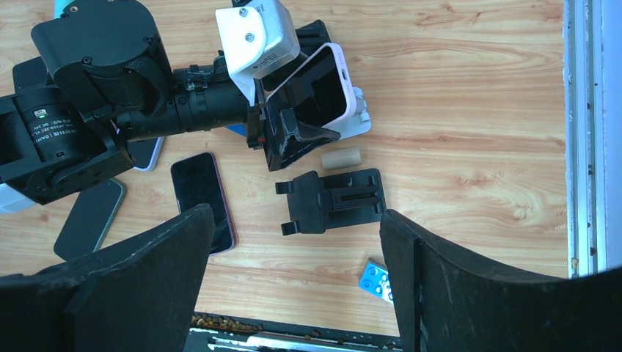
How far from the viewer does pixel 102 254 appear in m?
0.088

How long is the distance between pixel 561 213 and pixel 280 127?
36.0 centimetres

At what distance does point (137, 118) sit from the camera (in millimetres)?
252

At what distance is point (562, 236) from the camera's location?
0.376 metres

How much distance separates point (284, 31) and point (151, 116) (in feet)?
0.423

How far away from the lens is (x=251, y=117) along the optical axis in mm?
271

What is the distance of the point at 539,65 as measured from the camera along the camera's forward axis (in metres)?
0.400

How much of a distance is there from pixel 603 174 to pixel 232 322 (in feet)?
1.762

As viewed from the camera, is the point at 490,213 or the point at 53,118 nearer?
the point at 53,118

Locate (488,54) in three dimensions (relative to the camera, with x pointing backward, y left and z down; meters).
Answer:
(-0.412, -0.238, -0.158)

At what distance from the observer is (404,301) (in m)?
0.109

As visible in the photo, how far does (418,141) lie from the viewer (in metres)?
0.417

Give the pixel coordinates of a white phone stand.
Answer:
(358, 121)

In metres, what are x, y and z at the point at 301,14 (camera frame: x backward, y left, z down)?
(-0.464, 0.010, -0.237)

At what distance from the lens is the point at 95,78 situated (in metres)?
0.193

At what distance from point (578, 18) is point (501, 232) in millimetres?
298

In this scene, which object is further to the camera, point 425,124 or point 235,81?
point 425,124

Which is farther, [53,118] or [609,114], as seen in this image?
[609,114]
